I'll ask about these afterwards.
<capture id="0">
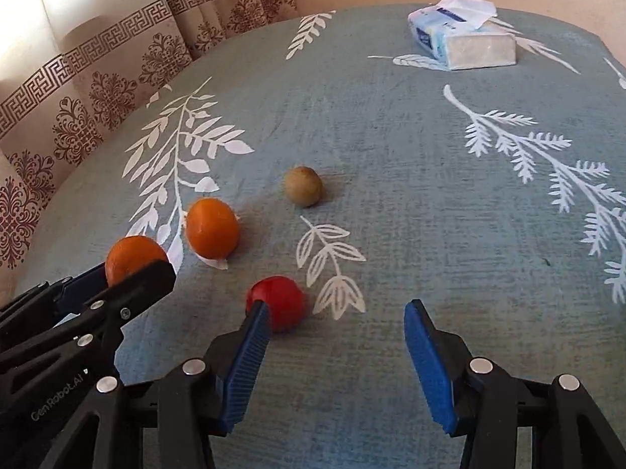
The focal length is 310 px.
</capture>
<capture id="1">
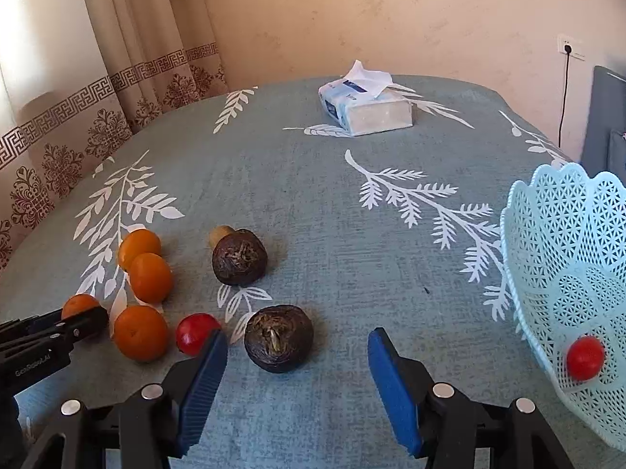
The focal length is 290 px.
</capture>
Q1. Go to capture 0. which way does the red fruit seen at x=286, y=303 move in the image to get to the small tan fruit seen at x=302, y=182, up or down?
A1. Up

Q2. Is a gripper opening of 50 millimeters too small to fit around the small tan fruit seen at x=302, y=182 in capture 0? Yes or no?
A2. No

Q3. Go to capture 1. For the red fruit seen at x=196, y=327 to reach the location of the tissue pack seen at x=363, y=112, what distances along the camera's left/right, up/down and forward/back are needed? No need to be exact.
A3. Right 143 millimeters, up 222 millimeters, forward 154 millimeters

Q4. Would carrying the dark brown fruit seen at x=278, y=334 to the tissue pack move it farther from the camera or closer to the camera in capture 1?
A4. Farther

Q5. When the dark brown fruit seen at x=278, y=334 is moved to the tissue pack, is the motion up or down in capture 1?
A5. Up

